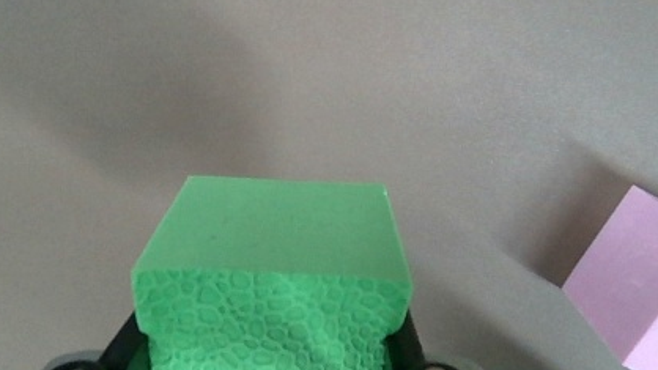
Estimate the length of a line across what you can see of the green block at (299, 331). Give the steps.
Physical size ≈ 5.3 cm
Edges: (145, 331), (394, 331)
Apparent size = 394 - 145 = 249 px
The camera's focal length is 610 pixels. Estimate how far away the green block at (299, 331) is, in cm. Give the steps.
Distance = focal length * physical size / apparent size = 610 * 5.3 / 249 = 13.0 cm
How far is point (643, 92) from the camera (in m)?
0.28
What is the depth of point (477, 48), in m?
0.27
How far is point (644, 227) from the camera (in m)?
0.27
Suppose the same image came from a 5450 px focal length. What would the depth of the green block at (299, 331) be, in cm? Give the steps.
Distance = focal length * physical size / apparent size = 5450 * 5.3 / 249 = 116.0 cm
